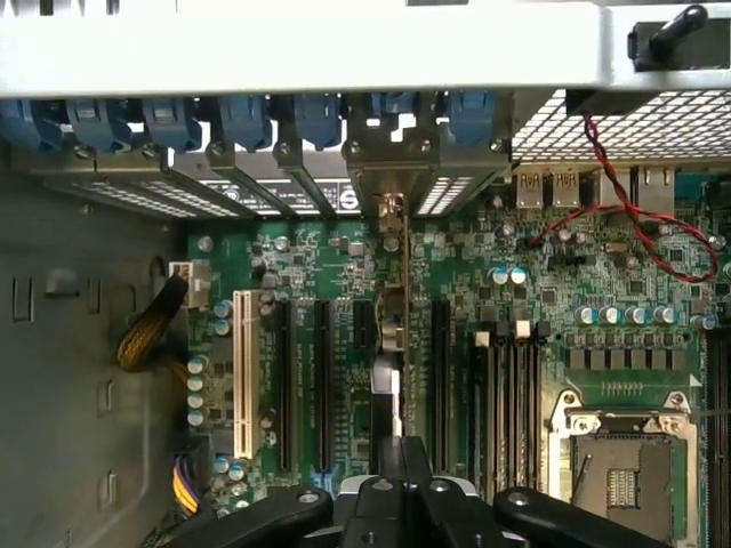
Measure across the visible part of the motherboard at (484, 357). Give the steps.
Actual size: about 28.1 cm
Opposite edges: (188, 337), (722, 374)
Size in the image = sqrt((722 - 188)^2 + (374 - 337)^2) = 535 px
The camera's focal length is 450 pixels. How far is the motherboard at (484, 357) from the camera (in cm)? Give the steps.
Distance from the camera = focal length * actual size / size in the image = 450 * 28.1 / 535 = 23.6 cm
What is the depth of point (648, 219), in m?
0.206
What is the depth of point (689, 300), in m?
0.234
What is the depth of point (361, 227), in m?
0.241
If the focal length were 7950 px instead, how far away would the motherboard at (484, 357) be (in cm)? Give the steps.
Distance from the camera = focal length * actual size / size in the image = 7950 * 28.1 / 535 = 417.6 cm
